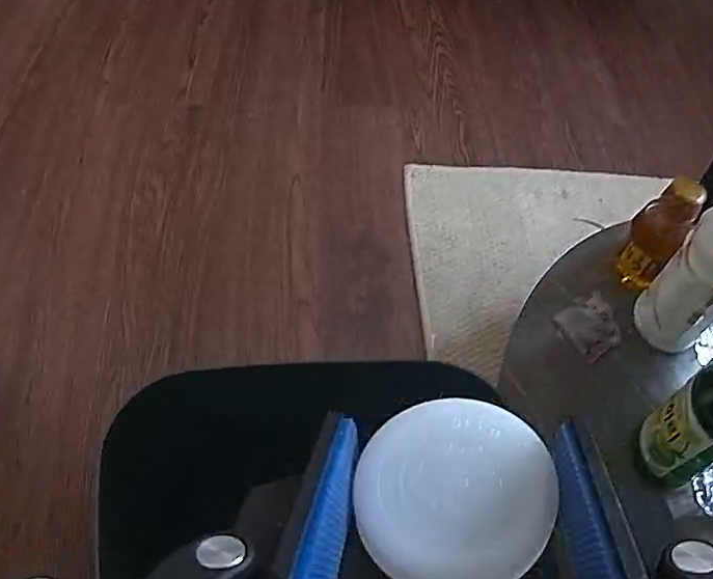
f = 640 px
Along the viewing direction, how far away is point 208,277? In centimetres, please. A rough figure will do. 69 centimetres
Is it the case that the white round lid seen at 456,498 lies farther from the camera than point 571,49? no
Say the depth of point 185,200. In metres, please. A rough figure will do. 0.74 metres
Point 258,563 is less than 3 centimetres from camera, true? no
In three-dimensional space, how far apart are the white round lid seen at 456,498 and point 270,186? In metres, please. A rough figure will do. 0.69 metres
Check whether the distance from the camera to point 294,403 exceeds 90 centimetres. no
